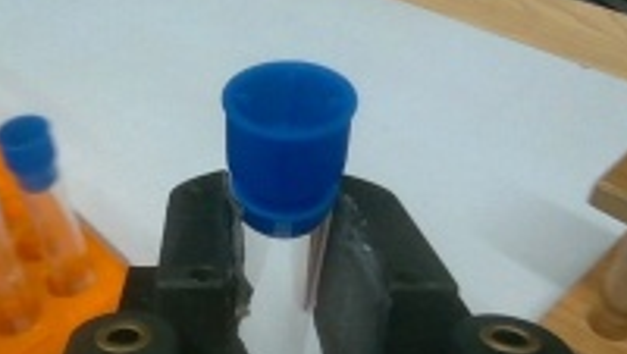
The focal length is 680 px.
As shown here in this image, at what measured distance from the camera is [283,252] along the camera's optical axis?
3.18 inches

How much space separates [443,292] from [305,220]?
0.02m

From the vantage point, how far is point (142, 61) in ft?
1.35

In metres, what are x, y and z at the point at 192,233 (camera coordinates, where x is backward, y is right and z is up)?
(-0.081, -0.015, -0.007)

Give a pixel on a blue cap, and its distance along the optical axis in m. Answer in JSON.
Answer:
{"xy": [289, 142], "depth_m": 0.068}

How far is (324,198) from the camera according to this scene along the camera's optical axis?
0.08 meters

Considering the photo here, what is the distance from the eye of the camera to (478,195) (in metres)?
0.33

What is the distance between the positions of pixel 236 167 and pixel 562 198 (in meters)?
0.27

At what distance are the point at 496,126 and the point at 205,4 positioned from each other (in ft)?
0.70

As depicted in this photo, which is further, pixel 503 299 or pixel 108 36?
pixel 108 36

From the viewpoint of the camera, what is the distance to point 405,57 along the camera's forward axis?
16.02 inches

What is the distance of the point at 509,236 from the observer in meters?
0.31

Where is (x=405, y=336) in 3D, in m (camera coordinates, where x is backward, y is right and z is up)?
(-0.075, 0.010, -0.017)

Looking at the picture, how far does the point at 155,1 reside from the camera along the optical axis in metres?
0.46

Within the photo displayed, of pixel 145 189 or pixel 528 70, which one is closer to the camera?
pixel 145 189

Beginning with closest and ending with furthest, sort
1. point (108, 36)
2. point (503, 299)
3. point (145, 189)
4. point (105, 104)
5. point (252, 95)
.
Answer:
point (252, 95) → point (503, 299) → point (145, 189) → point (105, 104) → point (108, 36)

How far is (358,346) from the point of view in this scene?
0.266 feet

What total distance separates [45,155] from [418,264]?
5.59 inches
